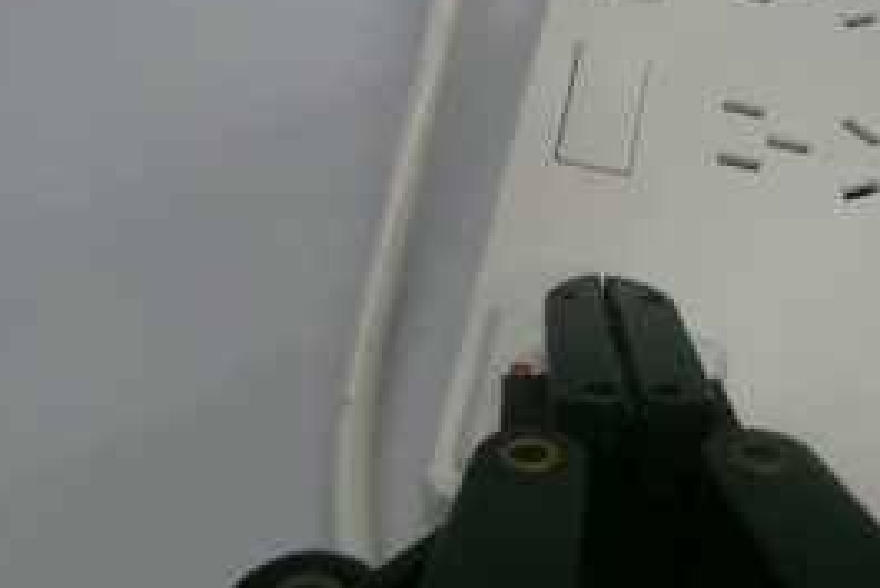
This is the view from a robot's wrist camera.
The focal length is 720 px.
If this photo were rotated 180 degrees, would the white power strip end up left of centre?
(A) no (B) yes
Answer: (B)
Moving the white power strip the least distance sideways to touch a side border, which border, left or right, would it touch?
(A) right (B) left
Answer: (A)
